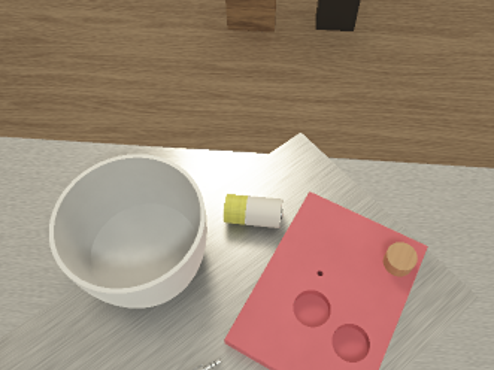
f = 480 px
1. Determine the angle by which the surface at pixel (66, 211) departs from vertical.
Approximately 3°.
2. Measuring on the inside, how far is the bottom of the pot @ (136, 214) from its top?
Approximately 0.063 meters.
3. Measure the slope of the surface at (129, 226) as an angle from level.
Approximately 0°.
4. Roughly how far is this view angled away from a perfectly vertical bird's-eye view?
Approximately 31°.
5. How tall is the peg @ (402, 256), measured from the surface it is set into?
Approximately 0.014 meters.
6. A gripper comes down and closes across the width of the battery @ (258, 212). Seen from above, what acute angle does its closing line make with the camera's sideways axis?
Approximately 81°.
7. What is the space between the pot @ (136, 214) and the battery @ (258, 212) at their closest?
Approximately 0.019 meters.
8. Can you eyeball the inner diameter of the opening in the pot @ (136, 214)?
Approximately 0.109 meters.
